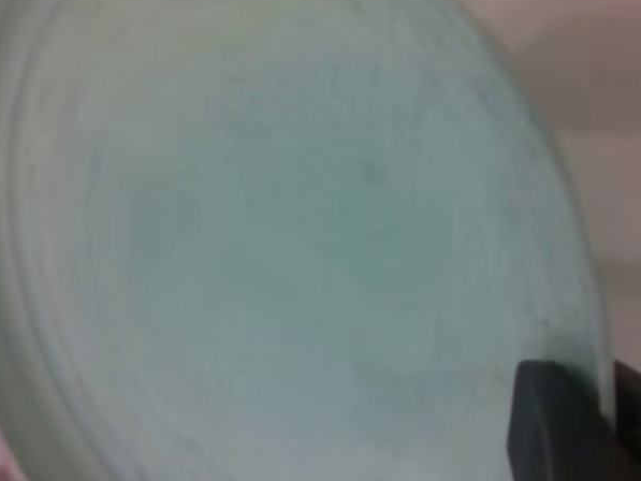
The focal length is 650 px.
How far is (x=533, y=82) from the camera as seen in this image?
0.551 ft

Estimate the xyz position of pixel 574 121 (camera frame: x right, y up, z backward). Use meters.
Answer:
(0.061, 0.029, -0.160)

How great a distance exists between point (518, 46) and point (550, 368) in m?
0.089

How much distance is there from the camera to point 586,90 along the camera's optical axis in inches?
6.21

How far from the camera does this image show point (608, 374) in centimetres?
11.9

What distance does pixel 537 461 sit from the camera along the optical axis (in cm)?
9.4

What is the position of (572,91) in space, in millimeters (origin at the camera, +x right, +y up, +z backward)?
(61, 36, -160)

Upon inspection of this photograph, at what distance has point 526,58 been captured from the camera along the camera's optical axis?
0.554 feet

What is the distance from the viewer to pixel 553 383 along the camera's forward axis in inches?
4.45

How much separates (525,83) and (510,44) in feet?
0.036

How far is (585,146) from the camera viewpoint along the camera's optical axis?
6.24 inches

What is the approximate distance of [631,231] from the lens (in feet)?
0.495

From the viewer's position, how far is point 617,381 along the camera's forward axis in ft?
0.384

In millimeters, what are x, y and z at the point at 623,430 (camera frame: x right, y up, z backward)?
(53, -33, -115)

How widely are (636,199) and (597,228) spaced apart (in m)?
0.011

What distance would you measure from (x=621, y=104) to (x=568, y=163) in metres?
0.018

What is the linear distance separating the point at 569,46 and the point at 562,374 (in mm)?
84
